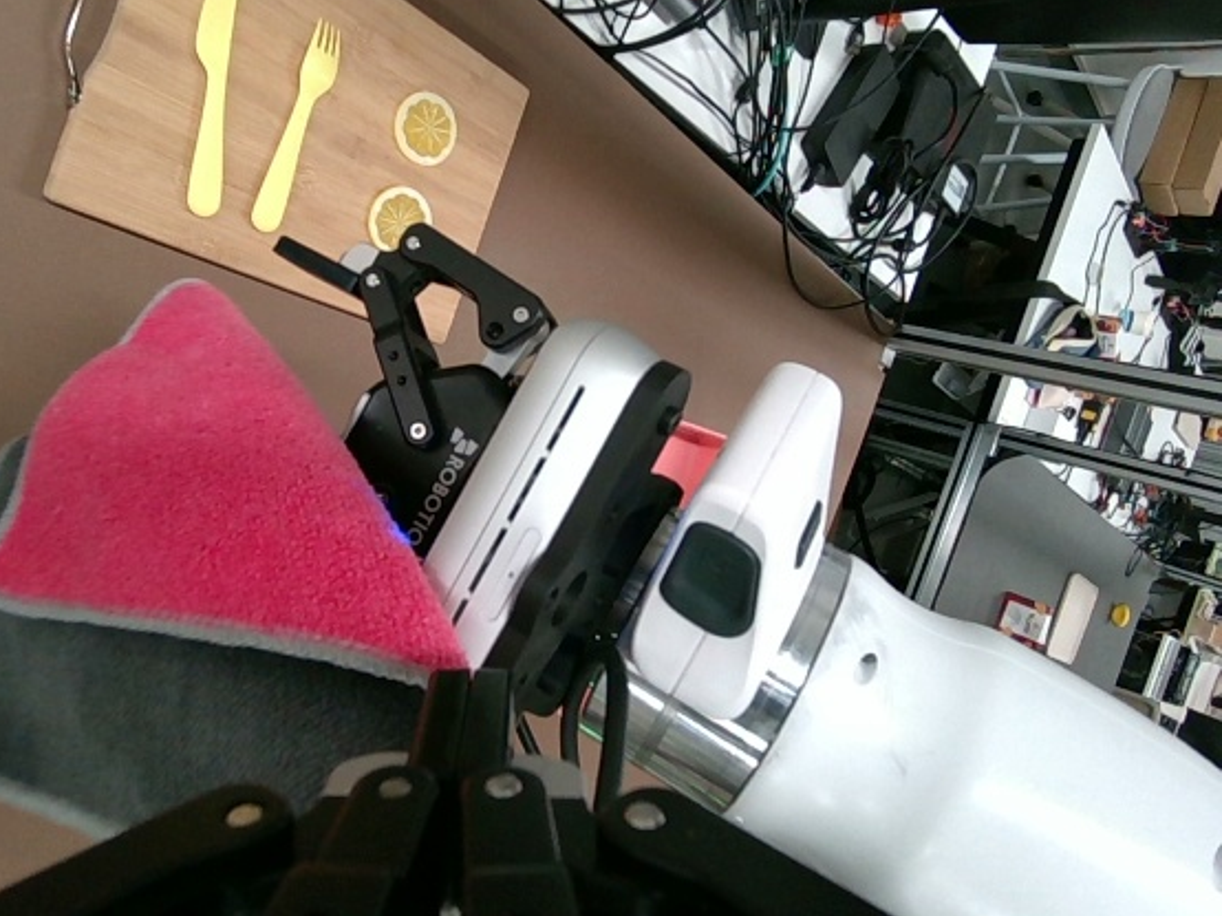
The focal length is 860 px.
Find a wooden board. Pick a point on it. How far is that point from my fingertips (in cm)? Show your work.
Where the fingertips would meet: pixel (470, 721), depth ≈ 16.4 cm
Wooden board: pixel (126, 144), depth ≈ 56.4 cm
Forward = object depth − fingertip depth = 56.4 − 16.4 = 40.0 cm
Right of the fingertips ≈ -25.3 cm
Down from the fingertips ≈ -23.1 cm
Distance = √(forward² + right² + down²) = √(40.0² + (-25.3)² + (-23.1)²) = 52.7 cm
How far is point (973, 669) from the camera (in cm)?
23.8
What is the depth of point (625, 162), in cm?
89.3
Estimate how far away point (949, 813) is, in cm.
22.2
